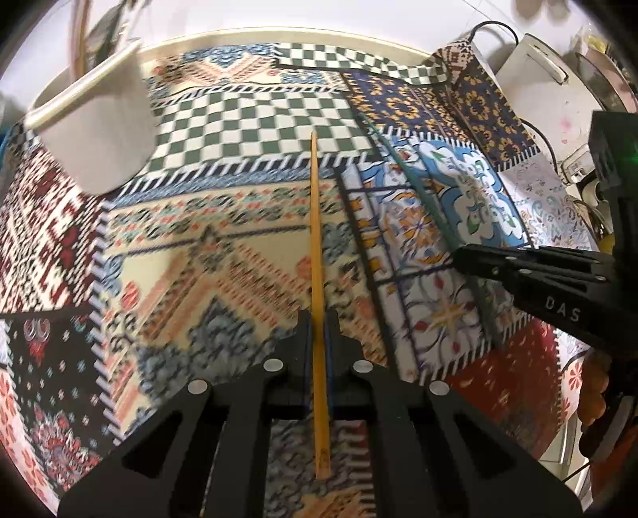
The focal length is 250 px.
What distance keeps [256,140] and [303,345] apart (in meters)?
0.15

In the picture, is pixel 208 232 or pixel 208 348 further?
pixel 208 232

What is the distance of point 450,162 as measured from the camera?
0.21 metres

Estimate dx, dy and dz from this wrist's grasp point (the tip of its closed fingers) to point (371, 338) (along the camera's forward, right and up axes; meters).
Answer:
(0.002, 0.030, -0.012)

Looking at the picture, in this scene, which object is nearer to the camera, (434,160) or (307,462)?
(307,462)

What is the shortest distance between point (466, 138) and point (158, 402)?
388mm

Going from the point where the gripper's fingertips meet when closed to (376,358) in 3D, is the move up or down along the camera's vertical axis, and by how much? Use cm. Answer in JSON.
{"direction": "down", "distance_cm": 2.3}

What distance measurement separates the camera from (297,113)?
0.617 feet

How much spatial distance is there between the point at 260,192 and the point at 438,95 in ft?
1.02

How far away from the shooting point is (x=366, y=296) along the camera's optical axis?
0.14 metres

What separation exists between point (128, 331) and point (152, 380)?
0.03 metres

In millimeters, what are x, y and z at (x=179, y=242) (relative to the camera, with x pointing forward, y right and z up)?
(129, -83, 8)

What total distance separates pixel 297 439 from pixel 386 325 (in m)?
0.08

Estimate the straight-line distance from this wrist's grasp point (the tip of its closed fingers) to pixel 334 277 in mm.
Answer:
27

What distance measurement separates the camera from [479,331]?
14.9cm

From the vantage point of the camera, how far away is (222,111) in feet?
0.57

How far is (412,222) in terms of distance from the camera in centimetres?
16.8

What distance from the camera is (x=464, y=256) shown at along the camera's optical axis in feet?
0.49

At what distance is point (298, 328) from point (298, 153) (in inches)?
5.07

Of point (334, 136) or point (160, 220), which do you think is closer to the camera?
point (160, 220)

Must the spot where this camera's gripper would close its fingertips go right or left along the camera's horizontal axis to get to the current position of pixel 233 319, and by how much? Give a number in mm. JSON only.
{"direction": "left", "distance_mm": 45}

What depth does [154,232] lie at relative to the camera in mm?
128

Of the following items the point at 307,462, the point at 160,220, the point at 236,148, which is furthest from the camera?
the point at 236,148

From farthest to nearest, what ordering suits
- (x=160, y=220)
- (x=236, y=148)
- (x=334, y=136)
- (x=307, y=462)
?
(x=334, y=136), (x=236, y=148), (x=160, y=220), (x=307, y=462)

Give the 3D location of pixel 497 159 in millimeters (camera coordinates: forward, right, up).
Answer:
(238, 231, 126)

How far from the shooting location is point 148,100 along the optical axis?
11.6 cm

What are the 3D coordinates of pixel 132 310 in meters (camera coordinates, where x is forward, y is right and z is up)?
(0.108, -0.108, -0.031)
